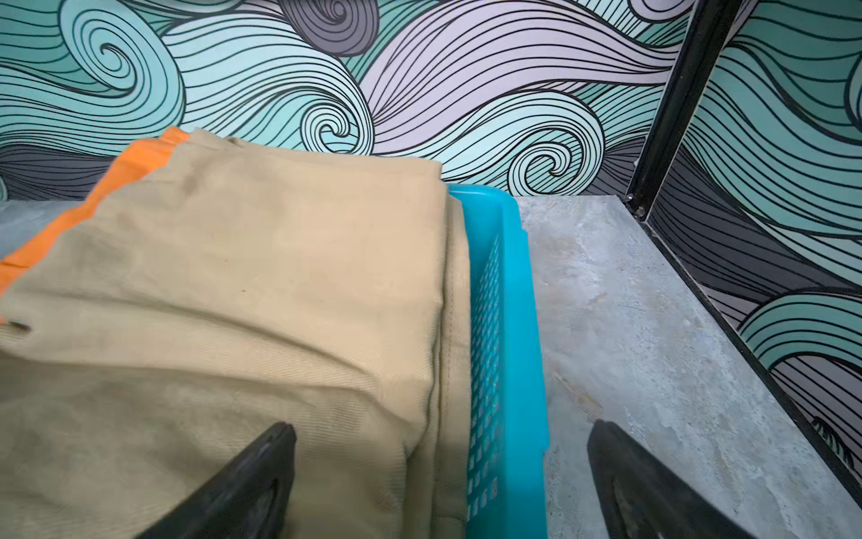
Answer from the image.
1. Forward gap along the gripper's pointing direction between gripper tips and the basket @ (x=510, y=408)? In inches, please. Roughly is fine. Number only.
1
